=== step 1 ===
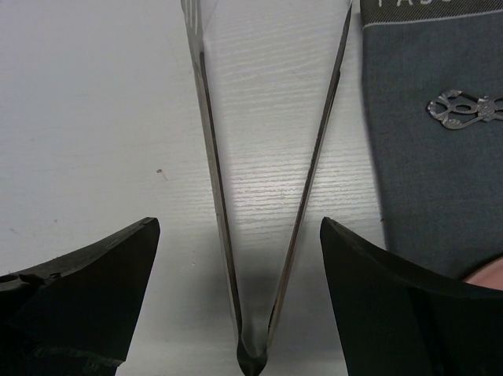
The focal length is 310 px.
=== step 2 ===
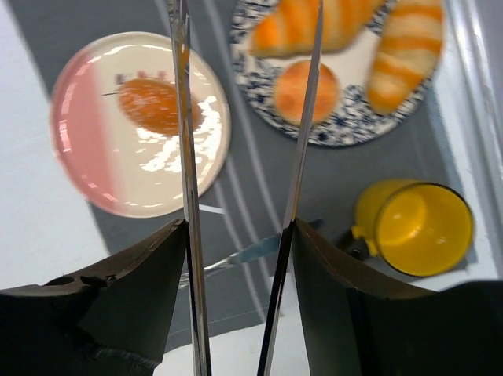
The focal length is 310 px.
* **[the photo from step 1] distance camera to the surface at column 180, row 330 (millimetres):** 205
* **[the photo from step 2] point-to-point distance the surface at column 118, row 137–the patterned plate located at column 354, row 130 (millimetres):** 269
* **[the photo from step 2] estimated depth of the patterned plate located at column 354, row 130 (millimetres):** 334
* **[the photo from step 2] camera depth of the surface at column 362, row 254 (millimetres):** 293
